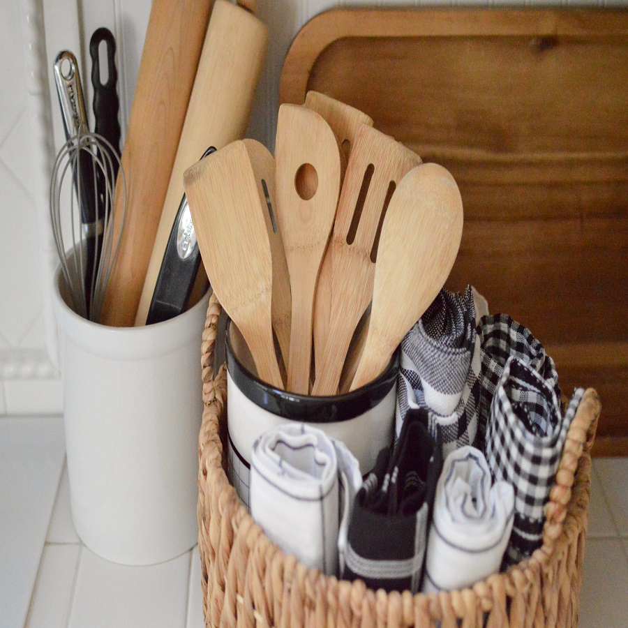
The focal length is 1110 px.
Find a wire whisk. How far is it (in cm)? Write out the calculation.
Pixel: (84, 235)
Opposite edges: (85, 130), (88, 319)
Size in pixels = √((88 - 85)² + (319 - 130)²) = 189 px
Actual size ≈ 13.9 cm
Depth = focal length · actual size / size in pixels = 1110 · 13.9 / 189 = 81.6 cm
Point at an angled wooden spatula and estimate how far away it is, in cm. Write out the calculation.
Pixel: (347, 139)
Opposite edges: (317, 372), (340, 102)
Size in pixels = √((340 - 317)² + (372 - 102)²) = 271 px
Actual size ≈ 18.4 cm
Depth = focal length · actual size / size in pixels = 1110 · 18.4 / 271 = 75.4 cm
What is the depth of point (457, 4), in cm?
80.8
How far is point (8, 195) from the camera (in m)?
0.878
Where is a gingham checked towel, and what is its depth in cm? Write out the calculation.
Pixel: (527, 447)
Opposite edges: (523, 558), (527, 363)
Size in pixels = √((527 - 523)² + (558 - 363)²) = 195 px
Actual size ≈ 11.5 cm
Depth = focal length · actual size / size in pixels = 1110 · 11.5 / 195 = 65.5 cm
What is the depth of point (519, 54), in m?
0.814
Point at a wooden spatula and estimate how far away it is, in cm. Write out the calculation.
Pixel: (304, 219)
Opposite edges: (300, 393), (304, 108)
Size in pixels = √((304 - 300)² + (393 - 108)²) = 285 px
Actual size ≈ 18.9 cm
Depth = focal length · actual size / size in pixels = 1110 · 18.9 / 285 = 73.6 cm
